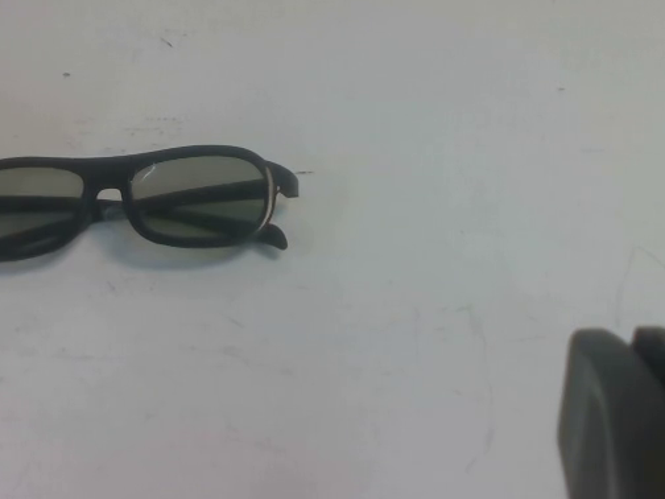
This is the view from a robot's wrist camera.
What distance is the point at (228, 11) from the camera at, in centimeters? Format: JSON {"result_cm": 42.6}
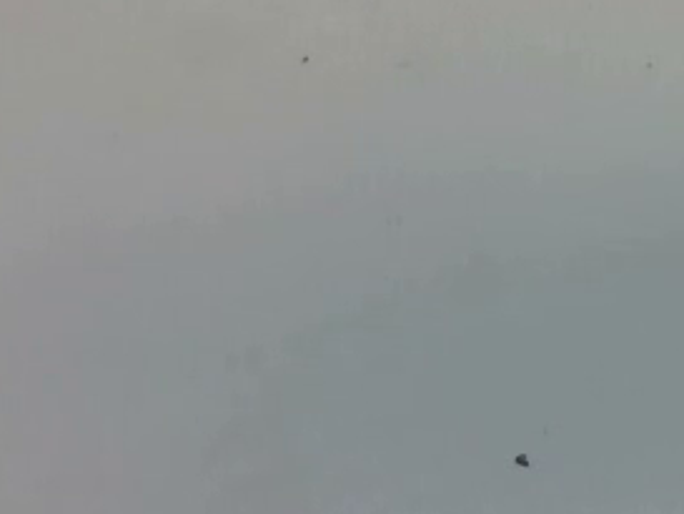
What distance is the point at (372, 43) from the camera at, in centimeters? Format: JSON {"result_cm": 41.1}
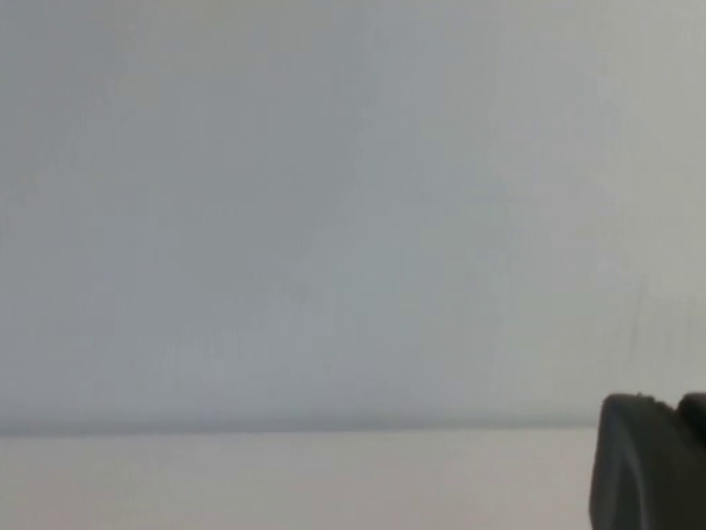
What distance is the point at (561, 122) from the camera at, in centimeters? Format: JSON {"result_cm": 65.3}
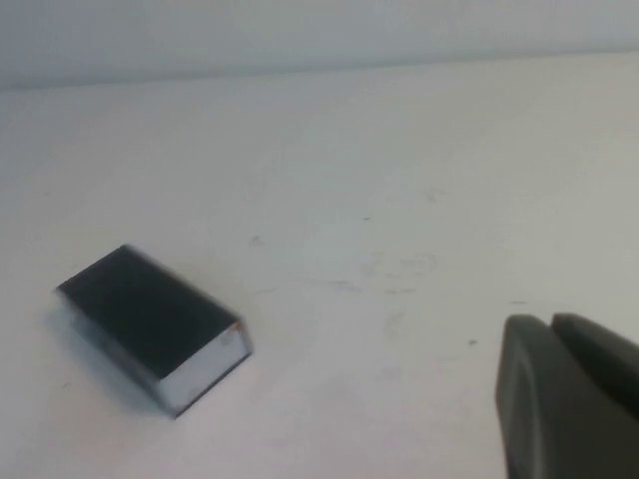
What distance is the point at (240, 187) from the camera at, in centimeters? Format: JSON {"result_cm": 53.0}
